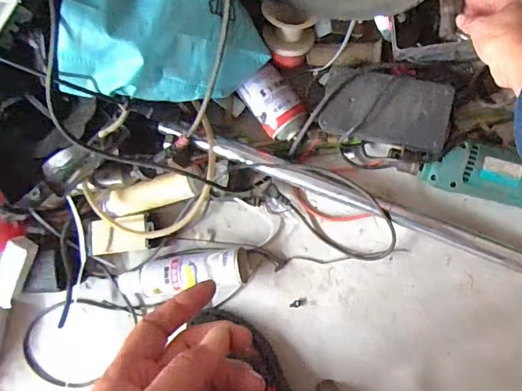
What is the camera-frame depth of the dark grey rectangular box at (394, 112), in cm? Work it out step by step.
Edge pixels: (325, 93), (450, 119)
Actual span across the line of sight: about 16.6 cm
Apparent span = sqrt((450 - 325)^2 + (119 - 93)^2) = 128 px
Focal length: about 450 px
Depth = focal length * actual span / apparent span = 450 * 16.6 / 128 = 58.4 cm
